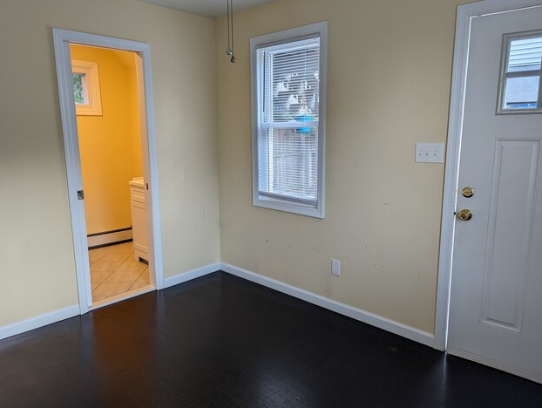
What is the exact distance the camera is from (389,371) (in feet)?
7.65

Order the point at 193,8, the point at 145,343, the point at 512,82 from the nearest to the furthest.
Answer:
1. the point at 512,82
2. the point at 145,343
3. the point at 193,8

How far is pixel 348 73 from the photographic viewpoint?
2744 millimetres

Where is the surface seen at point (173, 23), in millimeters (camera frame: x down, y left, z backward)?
(-1590, 857, -3388)

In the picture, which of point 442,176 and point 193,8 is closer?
point 442,176

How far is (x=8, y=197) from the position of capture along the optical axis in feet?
8.82

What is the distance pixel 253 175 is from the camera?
11.7 feet

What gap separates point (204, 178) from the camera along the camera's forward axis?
12.6ft

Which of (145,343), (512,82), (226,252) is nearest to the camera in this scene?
(512,82)

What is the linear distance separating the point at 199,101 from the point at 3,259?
6.72 feet

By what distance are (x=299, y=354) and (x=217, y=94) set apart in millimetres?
2519

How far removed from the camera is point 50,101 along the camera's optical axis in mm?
2782

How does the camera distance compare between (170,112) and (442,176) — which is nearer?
(442,176)

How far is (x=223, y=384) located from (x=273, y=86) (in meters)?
2.34

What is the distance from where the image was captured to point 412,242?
2.59m

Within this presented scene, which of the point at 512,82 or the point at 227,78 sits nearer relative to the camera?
the point at 512,82

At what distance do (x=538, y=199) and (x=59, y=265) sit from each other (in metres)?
3.25

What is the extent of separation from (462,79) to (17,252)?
10.4 feet

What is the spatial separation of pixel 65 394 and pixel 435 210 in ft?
8.04

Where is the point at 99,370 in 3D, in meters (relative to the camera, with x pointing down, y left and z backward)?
(1.03, 1.06, -2.39)

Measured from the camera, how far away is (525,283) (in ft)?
7.17

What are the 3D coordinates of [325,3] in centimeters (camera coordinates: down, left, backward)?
(-147, -40, -280)

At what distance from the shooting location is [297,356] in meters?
2.51
